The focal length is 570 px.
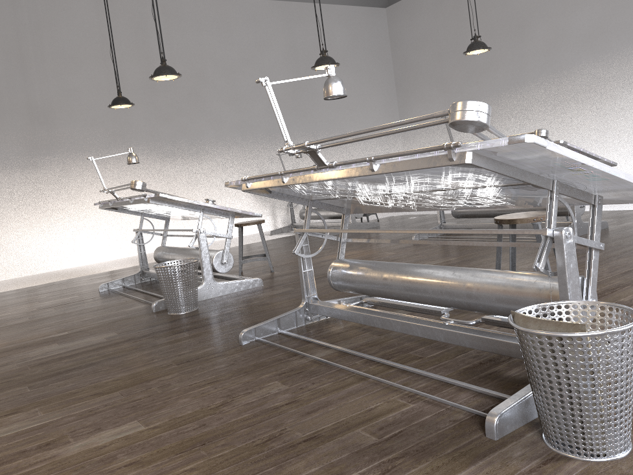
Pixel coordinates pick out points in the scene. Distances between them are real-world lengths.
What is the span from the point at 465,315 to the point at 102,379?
195cm

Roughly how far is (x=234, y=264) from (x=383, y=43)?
7.63m

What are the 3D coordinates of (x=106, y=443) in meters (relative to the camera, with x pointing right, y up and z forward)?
(-0.77, -0.76, 2.15)

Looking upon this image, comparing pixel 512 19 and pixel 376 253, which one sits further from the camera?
pixel 512 19

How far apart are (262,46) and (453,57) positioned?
3.72m

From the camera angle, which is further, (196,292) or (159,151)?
(159,151)

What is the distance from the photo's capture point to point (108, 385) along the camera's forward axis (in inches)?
111

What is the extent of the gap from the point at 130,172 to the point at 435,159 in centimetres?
821

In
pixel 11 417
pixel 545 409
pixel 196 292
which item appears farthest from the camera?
pixel 196 292

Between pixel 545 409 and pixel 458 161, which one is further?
pixel 458 161

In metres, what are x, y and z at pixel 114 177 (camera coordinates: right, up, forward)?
(-3.26, 0.97, 9.20)

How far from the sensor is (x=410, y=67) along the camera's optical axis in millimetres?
12070

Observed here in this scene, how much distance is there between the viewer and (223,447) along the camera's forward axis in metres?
1.99

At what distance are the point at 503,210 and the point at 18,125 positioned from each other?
6.94m

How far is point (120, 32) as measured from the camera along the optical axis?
9.20 metres

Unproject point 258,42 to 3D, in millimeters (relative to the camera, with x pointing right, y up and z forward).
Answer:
(-1098, 3669, 10619)

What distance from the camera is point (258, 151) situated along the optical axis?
419 inches

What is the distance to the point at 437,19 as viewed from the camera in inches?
443

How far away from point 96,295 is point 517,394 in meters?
4.75

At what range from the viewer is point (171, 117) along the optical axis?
31.9ft

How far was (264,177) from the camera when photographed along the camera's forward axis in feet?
9.56

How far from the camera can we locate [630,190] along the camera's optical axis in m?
2.06

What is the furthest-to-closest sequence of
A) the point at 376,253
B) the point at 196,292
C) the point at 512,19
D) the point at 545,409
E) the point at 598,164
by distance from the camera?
the point at 512,19
the point at 376,253
the point at 196,292
the point at 598,164
the point at 545,409
